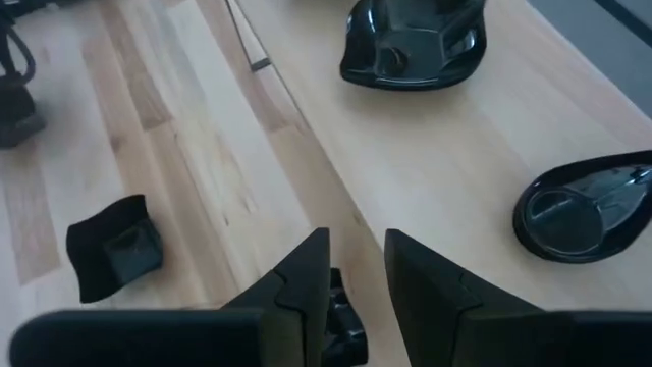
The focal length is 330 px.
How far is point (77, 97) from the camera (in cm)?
43.3
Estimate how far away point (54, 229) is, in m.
0.371
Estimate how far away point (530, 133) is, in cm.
21.1
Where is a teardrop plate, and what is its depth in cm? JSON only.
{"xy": [586, 208], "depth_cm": 16.9}
